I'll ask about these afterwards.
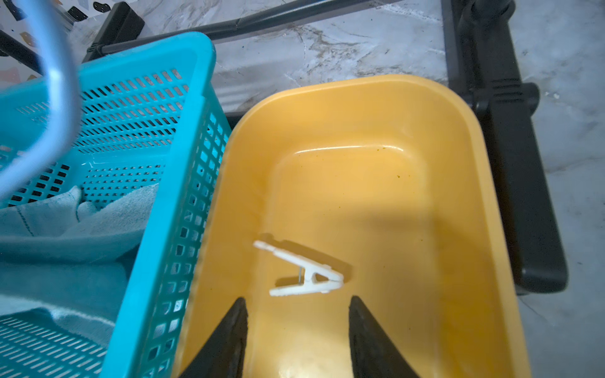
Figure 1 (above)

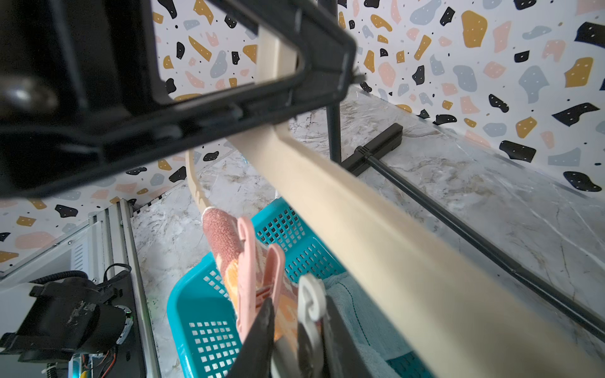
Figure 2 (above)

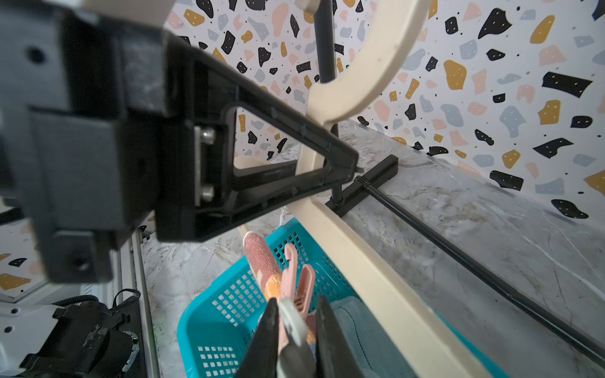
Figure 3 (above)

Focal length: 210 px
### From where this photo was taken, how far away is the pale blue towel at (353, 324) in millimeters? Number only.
307

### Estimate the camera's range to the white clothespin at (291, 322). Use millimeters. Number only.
78

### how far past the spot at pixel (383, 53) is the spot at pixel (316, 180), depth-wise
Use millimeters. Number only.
40

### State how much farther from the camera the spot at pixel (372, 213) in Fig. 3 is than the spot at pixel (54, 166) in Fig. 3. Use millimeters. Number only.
428

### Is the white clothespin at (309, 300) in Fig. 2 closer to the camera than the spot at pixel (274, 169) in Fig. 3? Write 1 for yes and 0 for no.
1

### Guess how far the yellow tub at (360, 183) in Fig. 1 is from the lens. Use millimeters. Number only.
183

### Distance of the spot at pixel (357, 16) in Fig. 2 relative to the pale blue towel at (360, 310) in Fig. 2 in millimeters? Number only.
645

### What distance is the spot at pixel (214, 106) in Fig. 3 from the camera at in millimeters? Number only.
72

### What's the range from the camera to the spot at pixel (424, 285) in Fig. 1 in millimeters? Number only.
147

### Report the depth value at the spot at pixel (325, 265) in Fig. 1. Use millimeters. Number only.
169

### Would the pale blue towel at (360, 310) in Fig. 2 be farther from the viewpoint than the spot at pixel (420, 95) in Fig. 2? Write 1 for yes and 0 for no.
0

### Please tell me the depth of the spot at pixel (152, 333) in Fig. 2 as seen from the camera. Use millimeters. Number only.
361

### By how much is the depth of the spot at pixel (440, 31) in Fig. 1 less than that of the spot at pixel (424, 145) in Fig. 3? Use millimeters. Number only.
365

